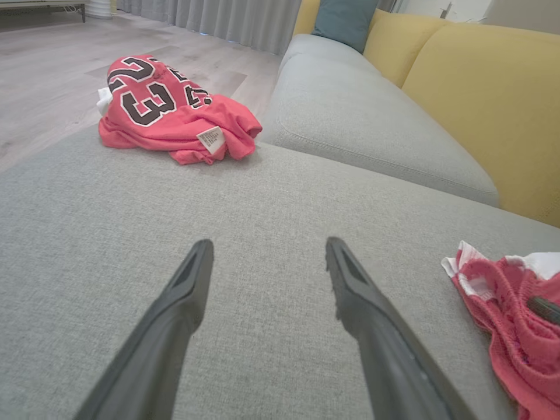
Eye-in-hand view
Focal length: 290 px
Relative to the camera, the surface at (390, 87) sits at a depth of 119.9 cm.
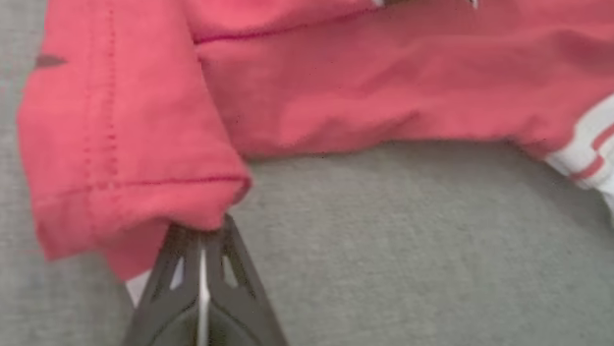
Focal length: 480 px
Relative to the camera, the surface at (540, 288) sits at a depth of 17.1 cm.
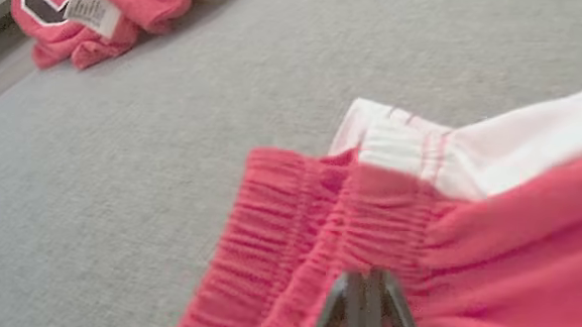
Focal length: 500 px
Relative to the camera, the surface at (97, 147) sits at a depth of 27.0 cm.
